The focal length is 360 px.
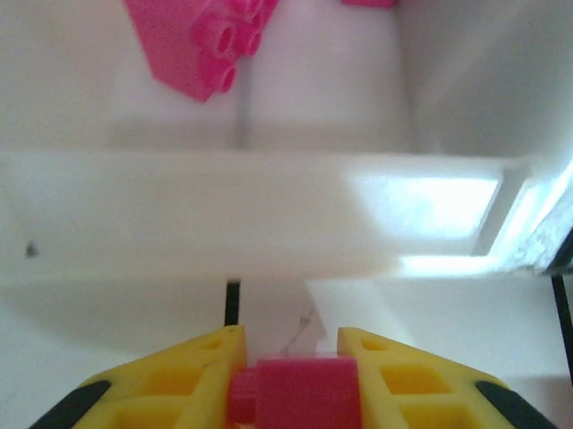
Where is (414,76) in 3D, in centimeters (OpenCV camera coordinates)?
(4.1, -4.5, 11.2)

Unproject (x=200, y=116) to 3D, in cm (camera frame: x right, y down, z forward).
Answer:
(-2.7, -3.2, 11.3)

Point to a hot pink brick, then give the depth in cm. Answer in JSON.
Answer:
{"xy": [300, 393], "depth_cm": 6.2}

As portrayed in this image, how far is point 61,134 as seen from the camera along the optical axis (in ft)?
0.354

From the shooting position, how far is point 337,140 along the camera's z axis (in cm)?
11.5

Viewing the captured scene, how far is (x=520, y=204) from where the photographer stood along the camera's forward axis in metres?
0.066

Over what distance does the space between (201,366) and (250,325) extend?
2.8 cm

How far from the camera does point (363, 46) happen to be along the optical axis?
0.412 ft

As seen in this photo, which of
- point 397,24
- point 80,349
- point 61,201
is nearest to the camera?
point 61,201

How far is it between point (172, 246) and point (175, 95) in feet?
0.213

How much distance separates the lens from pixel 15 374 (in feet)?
0.293

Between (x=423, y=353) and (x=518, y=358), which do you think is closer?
(x=423, y=353)

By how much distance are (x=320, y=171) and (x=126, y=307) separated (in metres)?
0.068

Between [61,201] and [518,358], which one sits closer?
[61,201]

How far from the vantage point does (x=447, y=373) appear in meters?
0.067

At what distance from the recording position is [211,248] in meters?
0.070

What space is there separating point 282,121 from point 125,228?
6.6cm

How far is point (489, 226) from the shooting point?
70 millimetres
